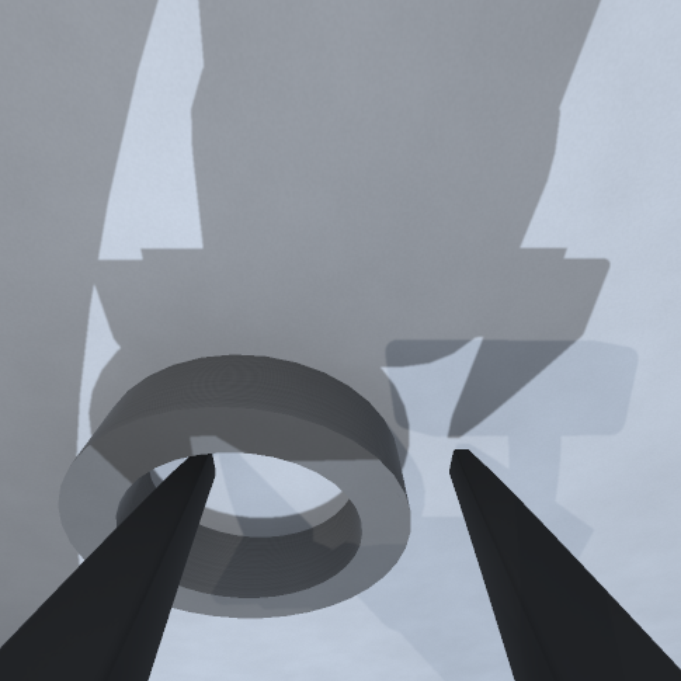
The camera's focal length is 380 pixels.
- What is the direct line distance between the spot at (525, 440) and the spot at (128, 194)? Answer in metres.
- 0.143 m
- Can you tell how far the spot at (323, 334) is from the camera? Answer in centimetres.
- 11.1 cm
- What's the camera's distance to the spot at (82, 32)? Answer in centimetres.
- 7.6 cm
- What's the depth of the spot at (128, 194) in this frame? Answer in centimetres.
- 9.0 cm
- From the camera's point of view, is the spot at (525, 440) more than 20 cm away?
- no
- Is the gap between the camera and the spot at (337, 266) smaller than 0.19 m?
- yes
